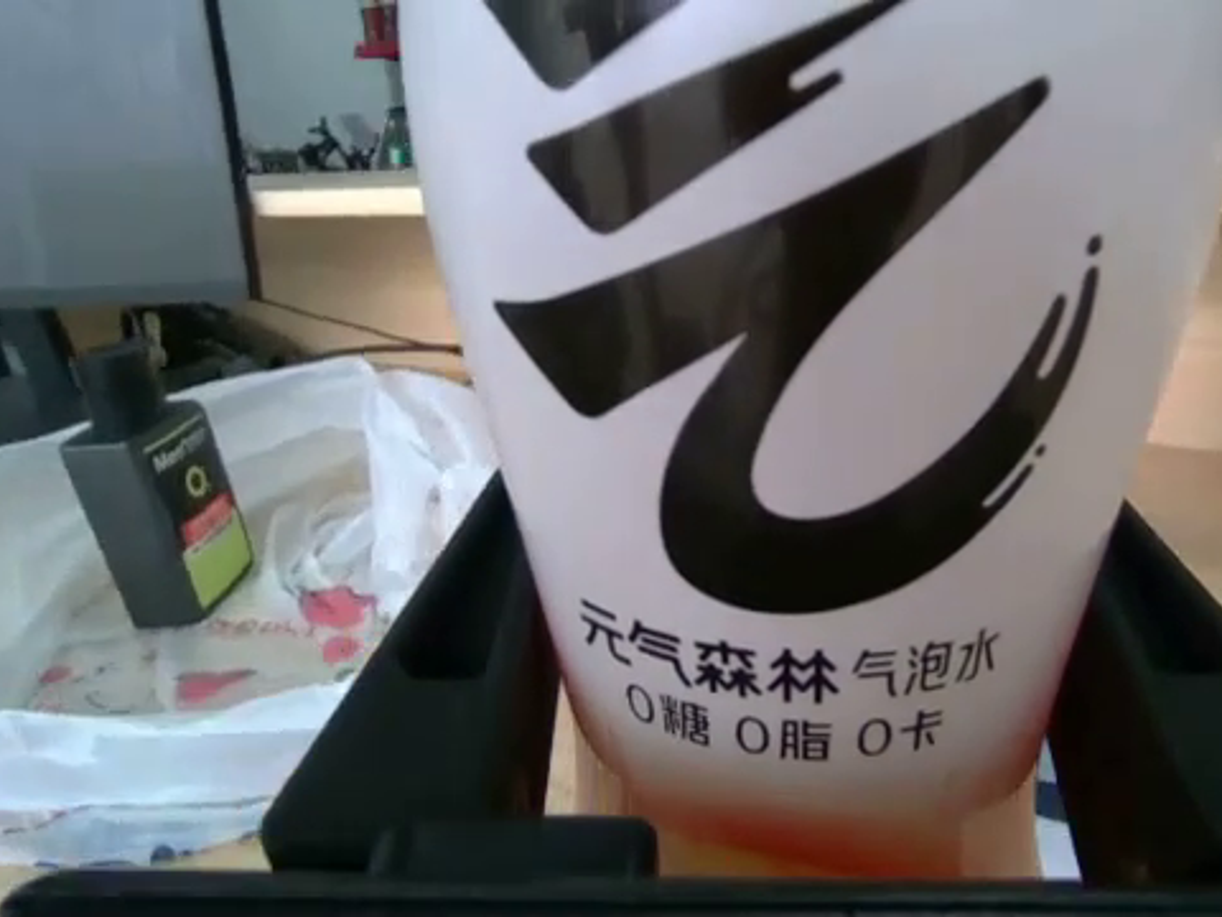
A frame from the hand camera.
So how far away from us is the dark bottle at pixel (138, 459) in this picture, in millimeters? Looks like 377 mm.
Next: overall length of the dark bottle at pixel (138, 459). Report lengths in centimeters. around 13.4 cm
